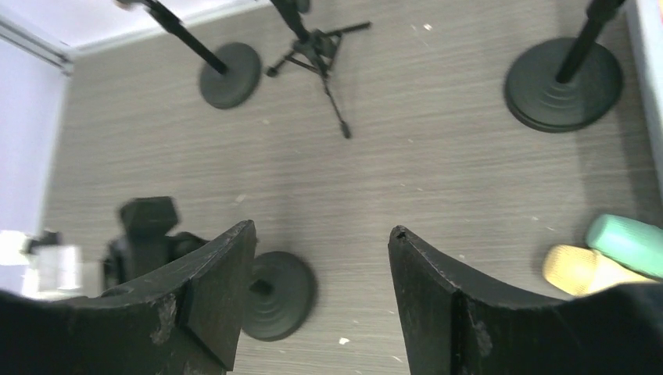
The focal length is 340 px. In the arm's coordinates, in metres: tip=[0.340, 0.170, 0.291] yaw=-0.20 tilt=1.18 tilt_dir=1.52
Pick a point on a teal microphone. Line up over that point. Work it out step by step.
Teal microphone: at (627, 240)
Going straight down, the gripper lands at: (402, 267)
Error right in the image ≈ 0.206 m
Error up in the image ≈ 0.016 m
Image right, in the arm's axes = (cos(yaw), sin(yaw)) = (cos(-0.20), sin(-0.20)) = (0.980, -0.199)
Image up, in the arm's axes = (-sin(yaw), cos(yaw)) = (0.199, 0.980)
Move = error right × image right + error up × image up = 0.206 × (0.980, -0.199) + 0.016 × (0.199, 0.980) = (0.205, -0.025) m
Target = tip + move = (0.340, 0.170) + (0.205, -0.025) = (0.545, 0.145) m
Distance to move = √(0.205² + (-0.025)²) = 0.207 m
Already lined up (within 0.02 m)? 0.207 ≥ 0.02, so no
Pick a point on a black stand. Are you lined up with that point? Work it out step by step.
Black stand: at (564, 80)
Going straight down, the gripper lands at: (402, 267)
Error right in the image ≈ 0.189 m
Error up in the image ≈ 0.188 m
Image right, in the arm's axes = (cos(yaw), sin(yaw)) = (cos(-0.20), sin(-0.20)) = (0.980, -0.199)
Image up, in the arm's axes = (-sin(yaw), cos(yaw)) = (0.199, 0.980)
Move = error right × image right + error up × image up = 0.189 × (0.980, -0.199) + 0.188 × (0.199, 0.980) = (0.223, 0.147) m
Target = tip + move = (0.340, 0.170) + (0.223, 0.147) = (0.563, 0.317) m
Distance to move = √(0.223² + 0.147²) = 0.267 m
Lined up (within 0.02 m)? 0.267 ≥ 0.02, so no
